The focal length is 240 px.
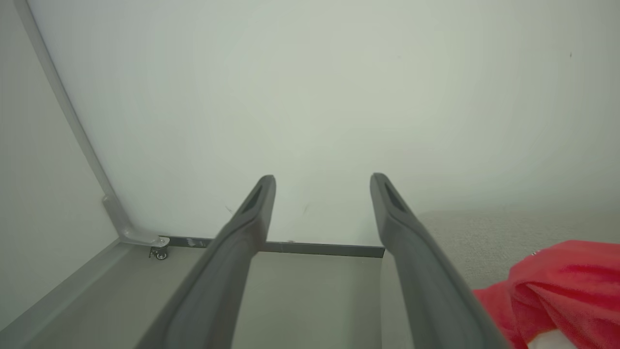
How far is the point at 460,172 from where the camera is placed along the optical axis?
0.57 metres

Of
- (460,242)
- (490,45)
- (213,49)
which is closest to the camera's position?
(460,242)

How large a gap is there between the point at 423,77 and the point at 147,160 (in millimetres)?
783

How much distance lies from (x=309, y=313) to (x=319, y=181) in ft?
1.12

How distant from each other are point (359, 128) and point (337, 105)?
7.4 cm

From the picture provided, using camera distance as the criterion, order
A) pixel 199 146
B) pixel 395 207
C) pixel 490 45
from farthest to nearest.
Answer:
pixel 199 146, pixel 490 45, pixel 395 207

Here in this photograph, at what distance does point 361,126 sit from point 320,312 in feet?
1.56

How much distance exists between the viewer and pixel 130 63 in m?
0.60

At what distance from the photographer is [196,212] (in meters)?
0.80

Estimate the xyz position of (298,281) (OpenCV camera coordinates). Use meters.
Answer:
(-0.037, 0.314, 0.706)

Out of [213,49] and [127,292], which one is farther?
[127,292]

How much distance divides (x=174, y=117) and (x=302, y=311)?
24.26 inches

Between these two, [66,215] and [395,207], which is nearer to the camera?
[395,207]

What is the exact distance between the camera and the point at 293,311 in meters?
0.62

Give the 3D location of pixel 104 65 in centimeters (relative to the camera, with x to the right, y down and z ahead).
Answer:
(-54.1, -28.5, 61.2)

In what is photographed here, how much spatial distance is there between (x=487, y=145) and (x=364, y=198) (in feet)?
0.99

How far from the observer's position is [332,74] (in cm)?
51.9

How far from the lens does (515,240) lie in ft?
1.06

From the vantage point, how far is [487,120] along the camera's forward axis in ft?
1.64

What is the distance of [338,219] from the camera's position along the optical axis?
0.70 m

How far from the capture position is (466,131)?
0.52 meters

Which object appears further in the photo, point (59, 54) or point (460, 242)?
point (59, 54)

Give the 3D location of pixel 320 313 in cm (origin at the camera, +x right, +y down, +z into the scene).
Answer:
(2.5, 35.6, 61.5)
